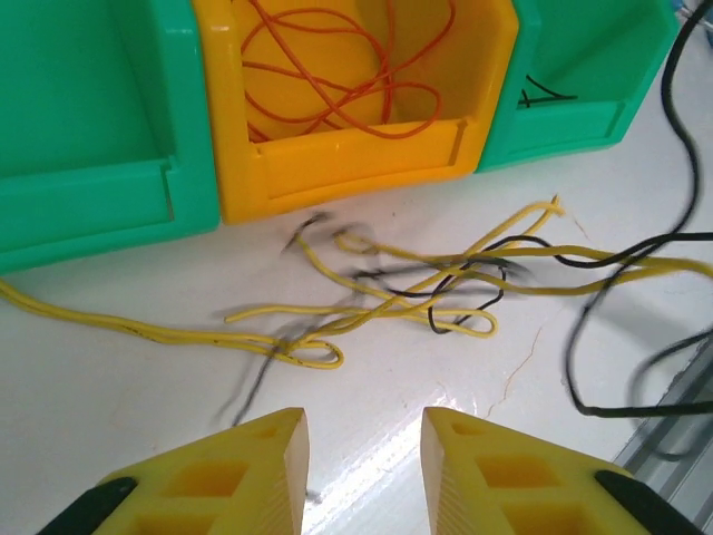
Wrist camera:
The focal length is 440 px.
Centering the tool tip on the orange bin near (345,167) calls for a sideways translation of 0.7 cm left.
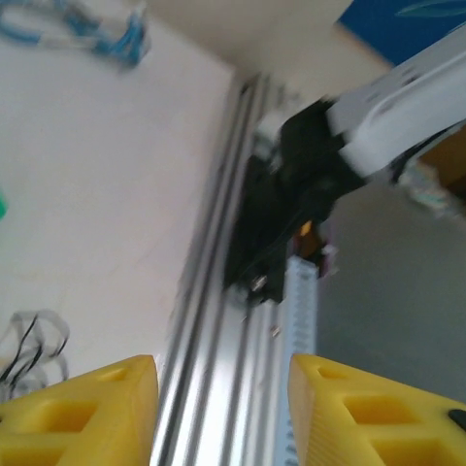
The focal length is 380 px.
Centering the tool tip on the metal rail near (216,320) calls for a sideways translation of 0.3 cm left.
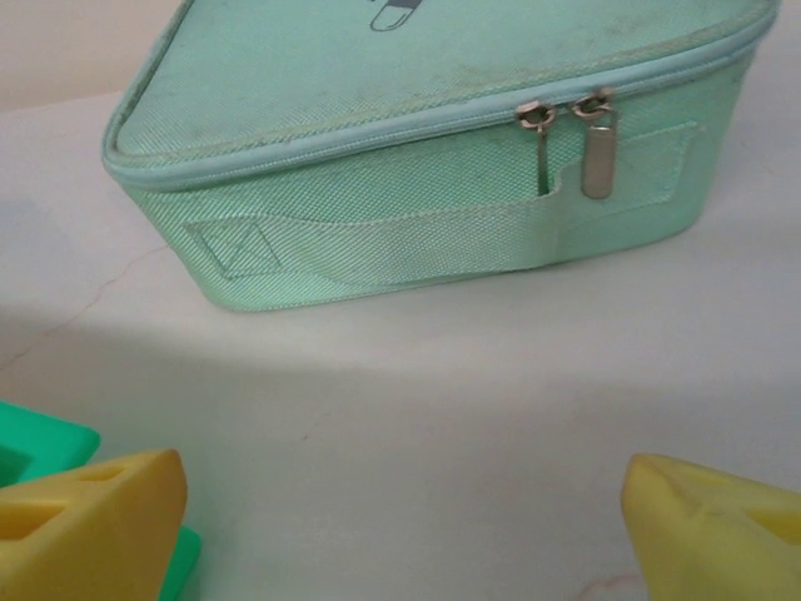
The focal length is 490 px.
Centering the tool tip on the pouch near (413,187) calls for a sideways translation of 0.3 cm right.
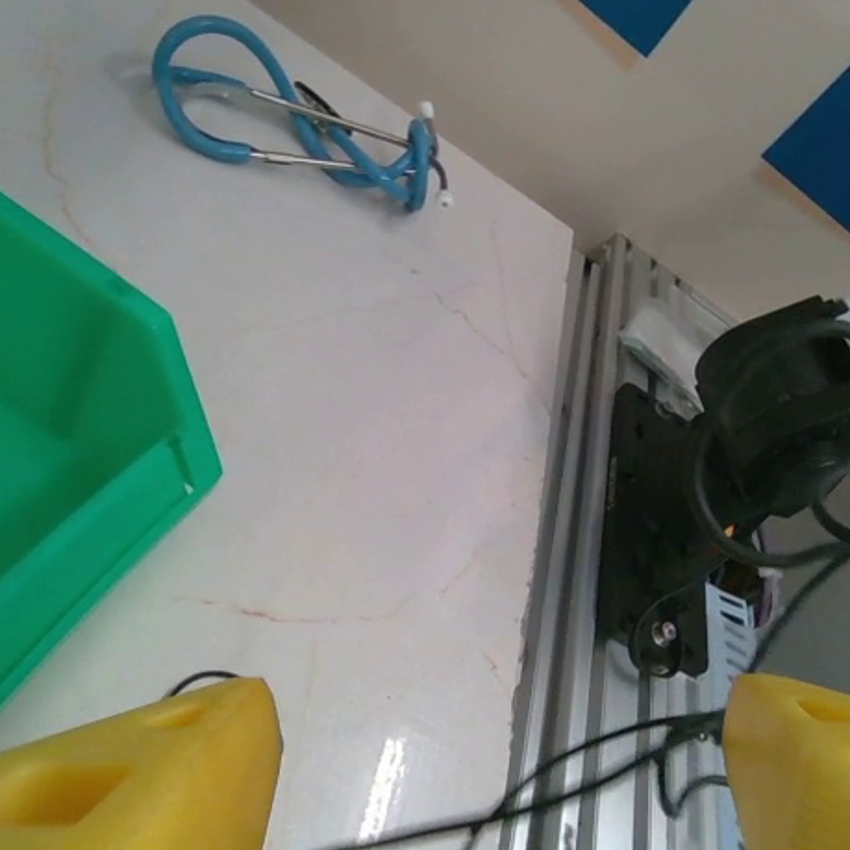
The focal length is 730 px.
Centering the tool tip on the green bin near (82,593) calls for a sideways translation of 11.9 cm left.
